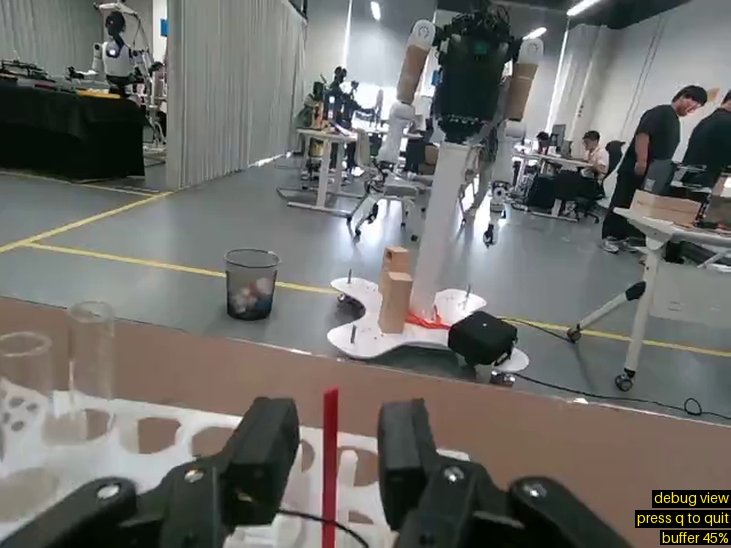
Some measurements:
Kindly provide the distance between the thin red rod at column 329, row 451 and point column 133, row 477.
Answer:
7 centimeters
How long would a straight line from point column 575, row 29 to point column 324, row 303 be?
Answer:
642 centimeters
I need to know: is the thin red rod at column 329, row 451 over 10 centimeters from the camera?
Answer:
yes
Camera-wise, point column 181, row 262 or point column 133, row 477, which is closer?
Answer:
point column 133, row 477
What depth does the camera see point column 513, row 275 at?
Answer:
339 centimeters
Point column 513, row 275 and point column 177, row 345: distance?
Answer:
324 centimeters
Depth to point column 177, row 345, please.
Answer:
42 centimeters
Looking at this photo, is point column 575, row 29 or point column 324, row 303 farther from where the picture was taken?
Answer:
point column 575, row 29
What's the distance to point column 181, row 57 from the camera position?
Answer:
400 centimeters
